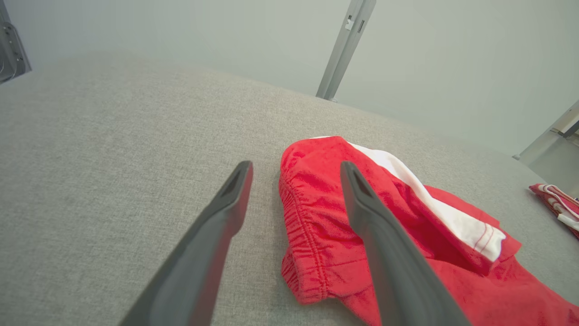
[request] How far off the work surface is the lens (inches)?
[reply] 7.1 in
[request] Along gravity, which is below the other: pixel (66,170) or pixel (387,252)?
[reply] pixel (66,170)
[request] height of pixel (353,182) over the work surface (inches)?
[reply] 4.7 in
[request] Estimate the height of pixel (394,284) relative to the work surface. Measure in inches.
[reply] 5.0 in
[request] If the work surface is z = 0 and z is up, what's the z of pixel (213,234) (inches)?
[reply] 4.3 in
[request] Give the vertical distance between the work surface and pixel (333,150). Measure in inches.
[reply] 1.7 in
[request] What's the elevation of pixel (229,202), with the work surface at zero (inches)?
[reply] 4.3 in
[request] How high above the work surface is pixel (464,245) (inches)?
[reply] 1.8 in
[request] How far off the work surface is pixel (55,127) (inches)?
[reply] 0.0 in
